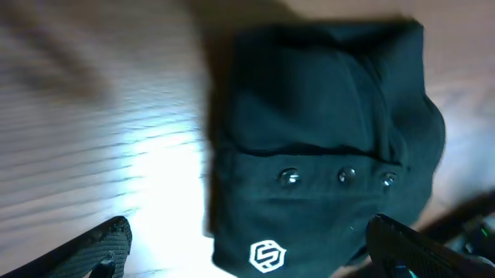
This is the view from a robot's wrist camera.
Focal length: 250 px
**Would the left arm have the shorter reach to the black cloth seen at (334, 120), if arms stood at the photo's left and right edges?**
No

**Splitting the image down the middle, would the left piece hold more or less of the black cloth seen at (334, 120) than the right piece?**
Less

